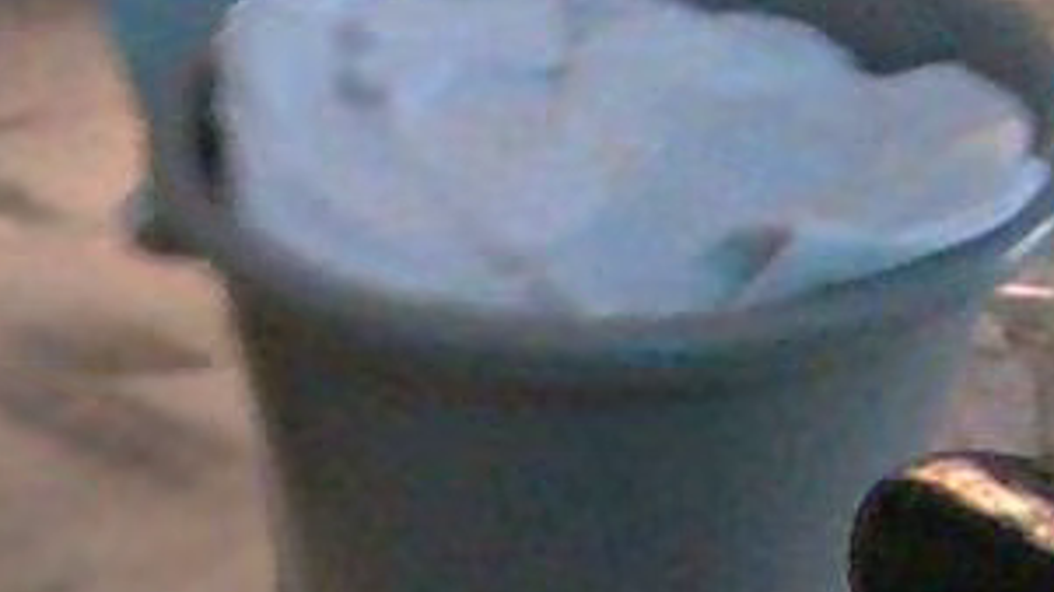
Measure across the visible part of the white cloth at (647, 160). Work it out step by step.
True size: about 25.7 cm
Endpoints: (217, 89), (1004, 220)
Size in pixels = sqrt((1004 - 217)^2 + (220 - 89)^2) = 798 px
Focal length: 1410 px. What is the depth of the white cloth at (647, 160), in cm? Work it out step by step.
Distance = focal length * true size / size in pixels = 1410 * 25.7 / 798 = 45.4 cm
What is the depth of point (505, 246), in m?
0.426
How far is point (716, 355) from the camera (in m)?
0.371
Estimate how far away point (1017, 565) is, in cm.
8.4
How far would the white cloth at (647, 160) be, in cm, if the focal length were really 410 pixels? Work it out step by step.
Distance = focal length * true size / size in pixels = 410 * 25.7 / 798 = 13.2 cm
